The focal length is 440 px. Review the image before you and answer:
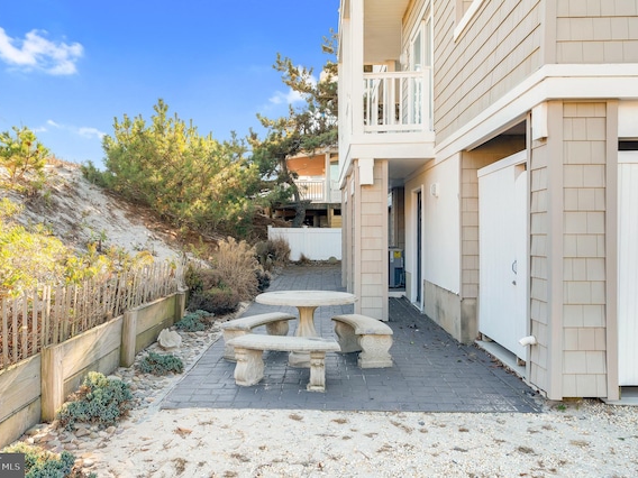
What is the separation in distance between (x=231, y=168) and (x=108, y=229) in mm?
4619

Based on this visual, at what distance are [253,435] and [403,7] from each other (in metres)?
9.23

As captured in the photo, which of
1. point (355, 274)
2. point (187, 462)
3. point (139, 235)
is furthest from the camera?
point (139, 235)

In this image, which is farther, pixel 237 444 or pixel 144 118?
pixel 144 118

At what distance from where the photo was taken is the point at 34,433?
3.02m

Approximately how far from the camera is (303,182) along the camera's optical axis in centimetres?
2066

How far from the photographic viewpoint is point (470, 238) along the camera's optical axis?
5774 millimetres

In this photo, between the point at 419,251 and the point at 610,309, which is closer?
the point at 610,309

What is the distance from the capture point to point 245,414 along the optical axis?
353 centimetres

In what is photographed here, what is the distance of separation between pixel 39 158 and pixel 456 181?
9.58m

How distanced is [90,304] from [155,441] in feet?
5.36

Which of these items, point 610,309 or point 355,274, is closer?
point 610,309

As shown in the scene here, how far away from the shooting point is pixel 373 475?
8.71 feet

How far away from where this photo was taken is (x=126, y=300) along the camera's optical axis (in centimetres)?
485

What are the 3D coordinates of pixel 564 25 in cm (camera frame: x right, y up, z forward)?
(195, 170, 354)

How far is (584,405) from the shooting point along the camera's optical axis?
146 inches

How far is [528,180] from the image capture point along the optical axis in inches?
158

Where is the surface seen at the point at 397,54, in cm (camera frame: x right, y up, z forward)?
(208, 495, 1177)

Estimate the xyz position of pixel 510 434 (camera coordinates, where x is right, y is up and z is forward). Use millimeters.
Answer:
(1394, -1428, 3231)

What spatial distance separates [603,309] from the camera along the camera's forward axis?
365cm

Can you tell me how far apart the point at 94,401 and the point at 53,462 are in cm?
88

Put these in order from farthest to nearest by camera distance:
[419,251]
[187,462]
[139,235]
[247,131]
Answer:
1. [247,131]
2. [139,235]
3. [419,251]
4. [187,462]

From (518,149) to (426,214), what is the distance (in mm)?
2357
